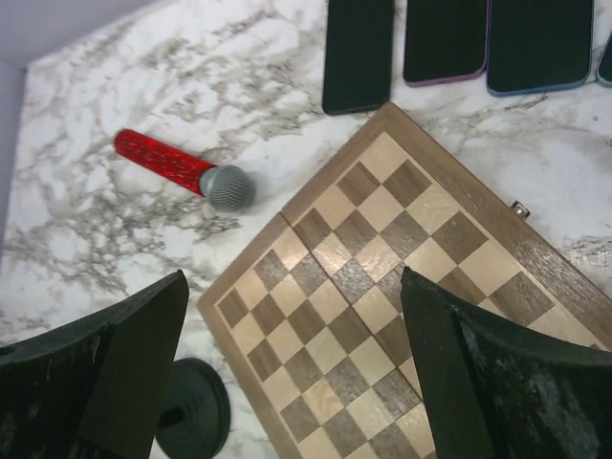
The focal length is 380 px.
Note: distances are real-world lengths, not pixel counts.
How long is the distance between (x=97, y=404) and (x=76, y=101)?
0.68 metres

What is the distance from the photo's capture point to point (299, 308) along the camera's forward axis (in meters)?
0.34

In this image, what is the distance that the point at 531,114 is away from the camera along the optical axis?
29.6 centimetres

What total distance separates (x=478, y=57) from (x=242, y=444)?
429 millimetres

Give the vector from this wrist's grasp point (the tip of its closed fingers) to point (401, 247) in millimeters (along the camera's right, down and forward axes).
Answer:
(82, -7, 159)

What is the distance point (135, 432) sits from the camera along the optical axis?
0.348 feet

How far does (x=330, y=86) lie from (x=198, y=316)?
0.961 ft

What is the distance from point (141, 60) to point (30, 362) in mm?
587

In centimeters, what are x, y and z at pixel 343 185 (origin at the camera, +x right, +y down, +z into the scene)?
(3.2, -4.1, 33.9)

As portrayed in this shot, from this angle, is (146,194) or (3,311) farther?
(3,311)

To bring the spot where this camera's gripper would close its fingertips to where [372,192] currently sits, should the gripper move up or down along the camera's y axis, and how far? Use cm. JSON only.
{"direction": "up", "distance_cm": 5.3}

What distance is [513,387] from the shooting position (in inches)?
2.52

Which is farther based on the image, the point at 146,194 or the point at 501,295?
the point at 146,194

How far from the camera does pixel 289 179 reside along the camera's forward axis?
39.8 cm

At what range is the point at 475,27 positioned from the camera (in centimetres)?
31.7

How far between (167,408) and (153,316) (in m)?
0.35

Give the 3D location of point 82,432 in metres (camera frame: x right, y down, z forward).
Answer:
(-0.051, 0.045, 0.083)

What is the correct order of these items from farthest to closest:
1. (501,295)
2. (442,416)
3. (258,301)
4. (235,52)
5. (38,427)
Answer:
(235,52) > (258,301) > (501,295) > (442,416) > (38,427)

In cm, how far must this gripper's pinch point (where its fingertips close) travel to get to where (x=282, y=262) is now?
21.2

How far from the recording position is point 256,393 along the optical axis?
0.36 meters

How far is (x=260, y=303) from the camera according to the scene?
14.43 inches

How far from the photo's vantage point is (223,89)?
461 mm

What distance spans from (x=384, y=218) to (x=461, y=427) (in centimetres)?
23.8

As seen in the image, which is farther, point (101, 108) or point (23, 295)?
point (23, 295)

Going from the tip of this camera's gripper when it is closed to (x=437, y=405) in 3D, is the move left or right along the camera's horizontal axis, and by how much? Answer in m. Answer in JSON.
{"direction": "right", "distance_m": 0.043}

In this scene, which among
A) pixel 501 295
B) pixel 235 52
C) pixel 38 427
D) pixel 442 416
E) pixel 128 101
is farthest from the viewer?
pixel 128 101

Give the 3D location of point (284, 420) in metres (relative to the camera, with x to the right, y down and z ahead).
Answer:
(-0.022, 0.172, 0.340)
